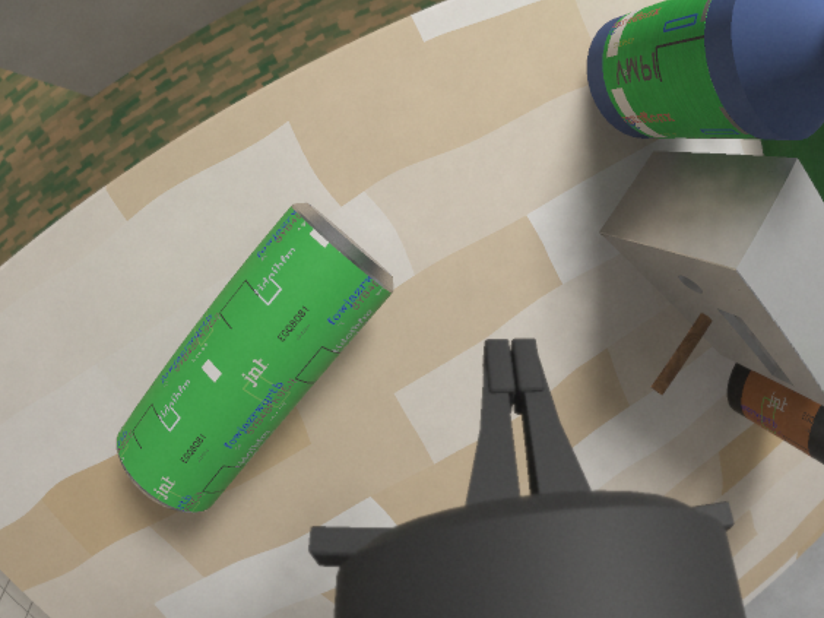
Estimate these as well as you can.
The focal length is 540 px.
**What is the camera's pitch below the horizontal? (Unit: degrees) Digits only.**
70

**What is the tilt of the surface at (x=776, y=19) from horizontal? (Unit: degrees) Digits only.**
54

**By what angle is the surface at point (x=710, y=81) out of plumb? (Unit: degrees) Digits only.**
1

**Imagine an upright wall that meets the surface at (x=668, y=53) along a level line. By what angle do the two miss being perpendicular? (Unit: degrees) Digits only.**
90

